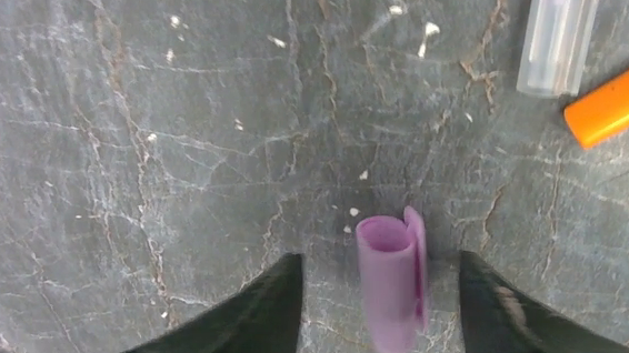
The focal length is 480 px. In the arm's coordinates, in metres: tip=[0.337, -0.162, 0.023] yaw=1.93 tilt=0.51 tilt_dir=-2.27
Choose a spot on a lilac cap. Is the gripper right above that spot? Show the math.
Lilac cap: at (390, 239)
Going straight down, the gripper lands at: (380, 262)
Error right in the picture ≈ 0.003 m
Error up in the picture ≈ 0.007 m
Picture right, in the arm's axes = (cos(yaw), sin(yaw)) = (cos(1.93), sin(1.93)) = (-0.352, 0.936)
Picture up, in the arm's axes = (-sin(yaw), cos(yaw)) = (-0.936, -0.352)
Move = error right × picture right + error up × picture up = 0.003 × (-0.352, 0.936) + 0.007 × (-0.936, -0.352) = (-0.008, 0.000) m
New position = tip + move = (0.337, -0.162) + (-0.008, 0.000) = (0.329, -0.162) m
Distance to move = √((-0.008)² + 0.000²) = 0.008 m
Lined up (within 0.02 m)? 0.008 < 0.02, so yes
